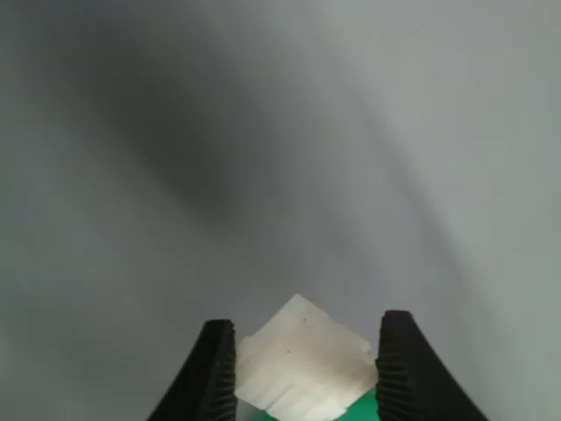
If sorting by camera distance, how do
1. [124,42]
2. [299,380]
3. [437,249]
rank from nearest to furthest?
[299,380]
[124,42]
[437,249]

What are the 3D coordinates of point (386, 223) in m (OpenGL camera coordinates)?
(0.035, -0.004, -0.175)

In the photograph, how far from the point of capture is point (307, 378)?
0.118 metres

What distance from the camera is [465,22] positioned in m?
0.150

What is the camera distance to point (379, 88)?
15.7 centimetres

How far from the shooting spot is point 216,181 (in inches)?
6.68

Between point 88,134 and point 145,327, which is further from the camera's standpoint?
point 145,327

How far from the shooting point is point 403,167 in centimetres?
16.7

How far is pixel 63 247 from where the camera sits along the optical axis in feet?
0.589

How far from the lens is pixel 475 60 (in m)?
0.154

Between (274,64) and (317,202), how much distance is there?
45mm

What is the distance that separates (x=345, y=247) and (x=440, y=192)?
35mm

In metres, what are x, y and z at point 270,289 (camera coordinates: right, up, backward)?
(-0.004, -0.028, -0.185)

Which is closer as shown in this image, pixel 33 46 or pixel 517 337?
pixel 33 46

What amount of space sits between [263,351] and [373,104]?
0.081 m

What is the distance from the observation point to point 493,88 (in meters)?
0.157

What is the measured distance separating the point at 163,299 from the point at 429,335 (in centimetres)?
9.0

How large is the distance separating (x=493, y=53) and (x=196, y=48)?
0.278 ft

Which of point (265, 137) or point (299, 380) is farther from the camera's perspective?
point (265, 137)

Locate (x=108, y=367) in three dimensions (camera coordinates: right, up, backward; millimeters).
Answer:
(-64, -58, -199)

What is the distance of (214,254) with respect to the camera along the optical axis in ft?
0.590

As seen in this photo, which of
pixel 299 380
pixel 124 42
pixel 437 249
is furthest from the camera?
pixel 437 249

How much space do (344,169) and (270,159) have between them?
0.078 ft
